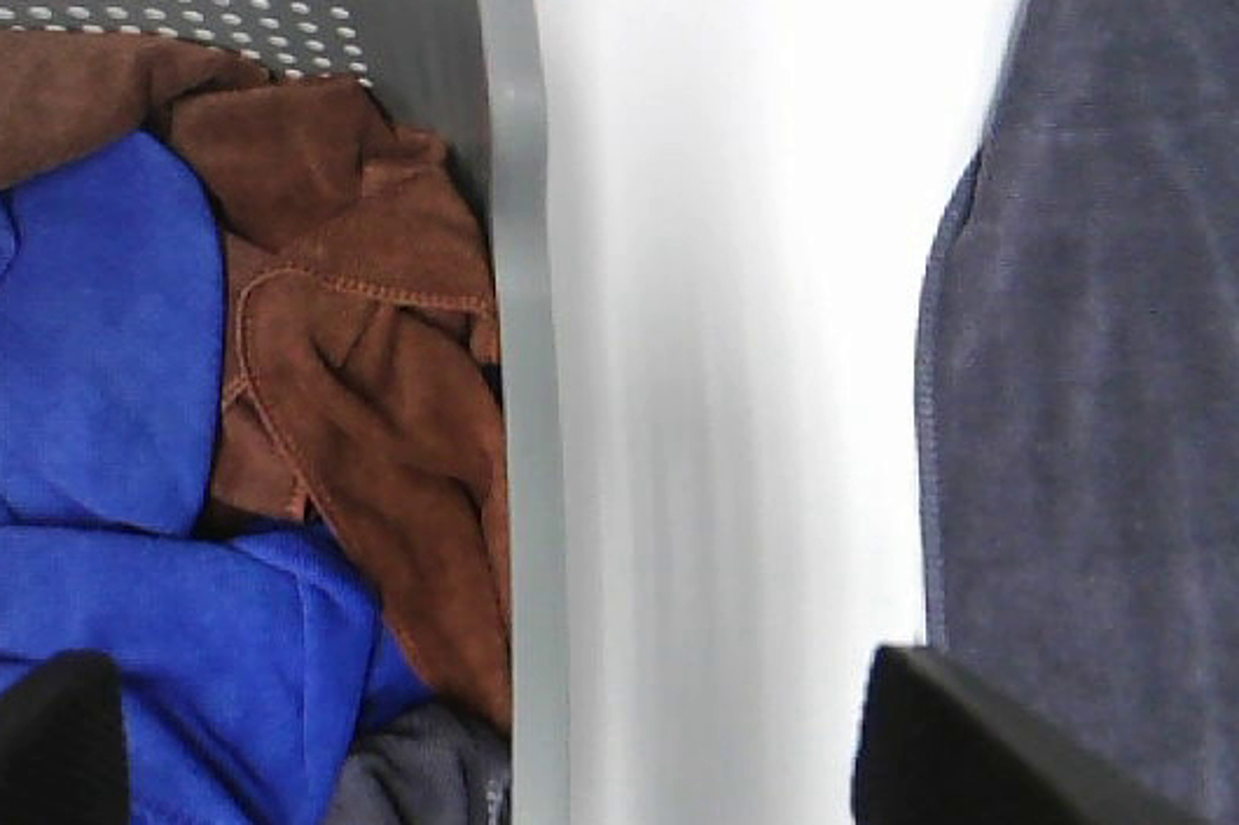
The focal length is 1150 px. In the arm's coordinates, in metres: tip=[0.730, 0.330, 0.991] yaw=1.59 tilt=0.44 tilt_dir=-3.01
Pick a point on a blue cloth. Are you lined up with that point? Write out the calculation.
Blue cloth: at (29, 433)
Going straight down, the gripper lands at: (513, 593)
Error right in the image ≈ -0.125 m
Error up in the image ≈ 0.040 m
Image right, in the arm's axes = (cos(yaw), sin(yaw)) = (cos(1.59), sin(1.59)) = (-0.019, 1.000)
Image up, in the arm's axes = (-sin(yaw), cos(yaw)) = (-1.000, -0.019)
Move = error right · image right + error up · image up = -0.125 · (-0.019, 1.000) + 0.040 · (-1.000, -0.019) = (-0.038, -0.126) m
New position = tip + move = (0.730, 0.330) + (-0.038, -0.126) = (0.692, 0.204) m
Distance to move = √((-0.038)² + (-0.126)²) = 0.132 m
Lined up (within 0.02 m)? 0.132 ≥ 0.02, so no
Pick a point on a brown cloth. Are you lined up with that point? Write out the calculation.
Brown cloth: at (356, 316)
Going straight down, the gripper lands at: (513, 593)
Error right in the image ≈ -0.044 m
Error up in the image ≈ 0.074 m
Image right, in the arm's axes = (cos(yaw), sin(yaw)) = (cos(1.59), sin(1.59)) = (-0.019, 1.000)
Image up, in the arm's axes = (-sin(yaw), cos(yaw)) = (-1.000, -0.019)
Move = error right · image right + error up · image up = -0.044 · (-0.019, 1.000) + 0.074 · (-1.000, -0.019) = (-0.073, -0.045) m
New position = tip + move = (0.730, 0.330) + (-0.073, -0.045) = (0.657, 0.285) m
Distance to move = √((-0.073)² + (-0.045)²) = 0.086 m
Lined up (within 0.02 m)? 0.086 ≥ 0.02, so no
